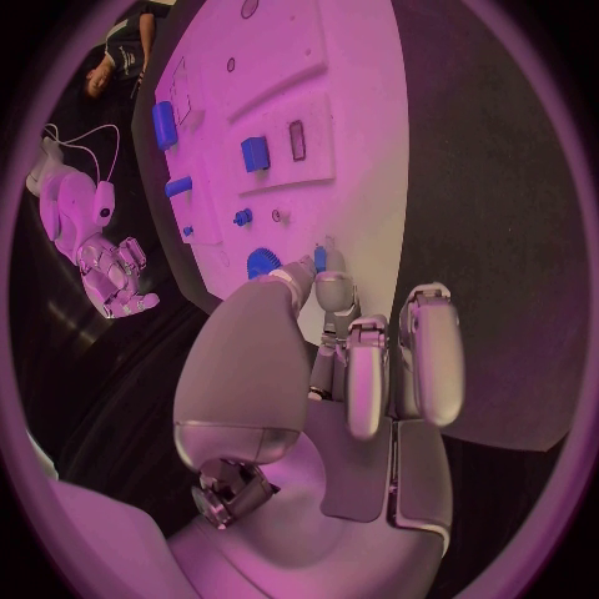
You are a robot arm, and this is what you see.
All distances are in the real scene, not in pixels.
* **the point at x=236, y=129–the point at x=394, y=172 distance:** 15 centimetres
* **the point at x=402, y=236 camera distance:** 11 centimetres
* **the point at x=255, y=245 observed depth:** 20 centimetres
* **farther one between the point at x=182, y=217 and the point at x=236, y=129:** the point at x=182, y=217
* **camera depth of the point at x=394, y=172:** 9 centimetres
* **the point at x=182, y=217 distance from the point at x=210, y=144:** 15 centimetres
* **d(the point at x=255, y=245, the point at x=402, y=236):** 16 centimetres
